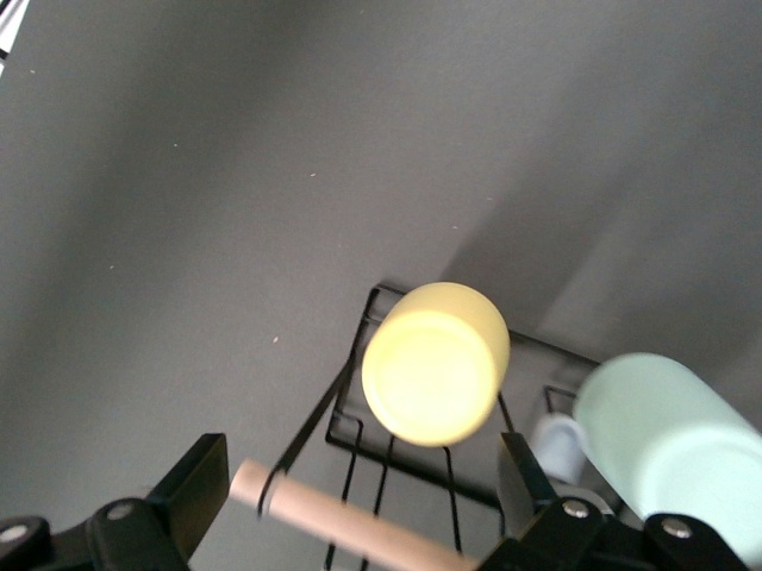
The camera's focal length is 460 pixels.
the yellow cup seen at (x=435, y=363) longest dimension:
0.076m.
width across the yellow cup seen at (x=435, y=363):
0.054m.
camera depth of the mint green cup seen at (x=673, y=446):
0.180m.
